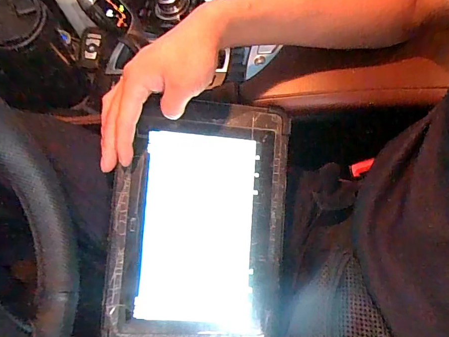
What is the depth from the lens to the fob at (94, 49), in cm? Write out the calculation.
Edges: (93, 27), (91, 71)
True size across the view ≈ 6.9 cm
Size in pixels = √((93 − 91)² + (71 − 27)²) = 44 px
Focal length ≈ 340 px
Depth = focal length × true size / size in pixels = 340 × 6.9 / 44 = 53.3 cm
